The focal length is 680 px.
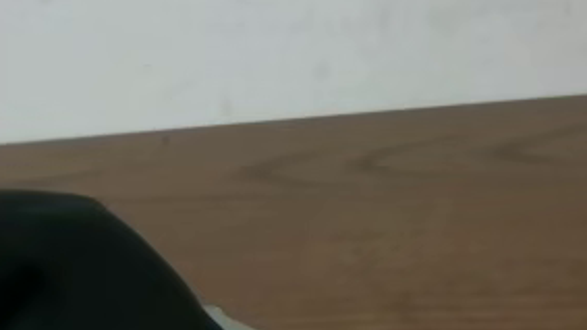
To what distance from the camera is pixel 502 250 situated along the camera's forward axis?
0.41m

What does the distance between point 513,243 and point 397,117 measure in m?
0.21

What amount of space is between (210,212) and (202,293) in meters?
0.10

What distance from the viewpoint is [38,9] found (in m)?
0.58

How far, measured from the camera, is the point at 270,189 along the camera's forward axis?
50.9 cm

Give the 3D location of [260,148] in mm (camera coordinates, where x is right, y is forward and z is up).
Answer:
(-27, 574, 13)

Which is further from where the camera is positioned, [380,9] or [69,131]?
[69,131]

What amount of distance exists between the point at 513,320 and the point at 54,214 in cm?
23.9

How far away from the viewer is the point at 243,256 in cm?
43.6

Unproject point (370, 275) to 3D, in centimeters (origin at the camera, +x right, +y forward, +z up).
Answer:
(4.7, 40.4, -6.7)

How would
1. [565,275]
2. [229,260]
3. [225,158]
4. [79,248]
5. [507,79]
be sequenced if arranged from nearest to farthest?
[79,248], [565,275], [229,260], [225,158], [507,79]

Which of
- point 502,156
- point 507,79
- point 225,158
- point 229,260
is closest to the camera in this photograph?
point 229,260

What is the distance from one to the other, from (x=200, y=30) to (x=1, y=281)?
40.4cm

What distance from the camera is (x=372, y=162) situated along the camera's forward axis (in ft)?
1.75

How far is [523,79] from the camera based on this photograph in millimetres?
610

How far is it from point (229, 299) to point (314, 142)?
213 mm

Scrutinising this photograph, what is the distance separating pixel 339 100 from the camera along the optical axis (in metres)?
0.62

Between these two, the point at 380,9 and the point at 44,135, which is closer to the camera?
the point at 380,9

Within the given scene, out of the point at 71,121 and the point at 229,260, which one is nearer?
the point at 229,260

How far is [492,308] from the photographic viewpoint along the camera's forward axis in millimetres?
365

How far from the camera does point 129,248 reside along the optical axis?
25.8 cm

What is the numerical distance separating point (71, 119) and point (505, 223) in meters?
0.39

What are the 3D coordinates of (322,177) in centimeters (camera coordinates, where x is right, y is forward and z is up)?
(2.3, 51.9, -1.0)
